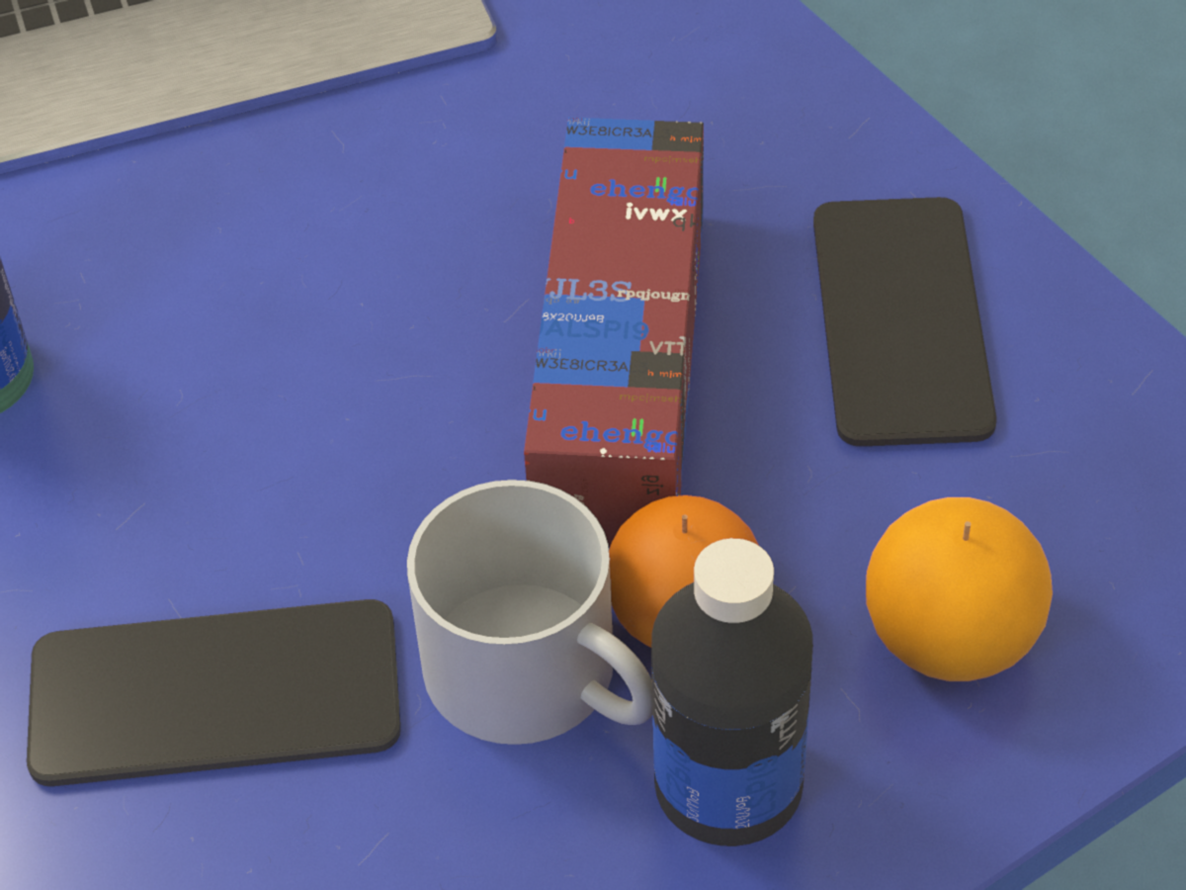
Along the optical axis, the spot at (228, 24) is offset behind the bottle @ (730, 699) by 40cm.
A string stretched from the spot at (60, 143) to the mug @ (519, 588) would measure 38cm.
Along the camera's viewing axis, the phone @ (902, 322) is 120cm out.
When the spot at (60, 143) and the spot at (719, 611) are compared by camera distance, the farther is the spot at (60, 143).
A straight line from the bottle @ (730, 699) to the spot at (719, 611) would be 4cm long.
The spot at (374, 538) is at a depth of 114cm.
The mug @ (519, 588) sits 112cm from the camera.
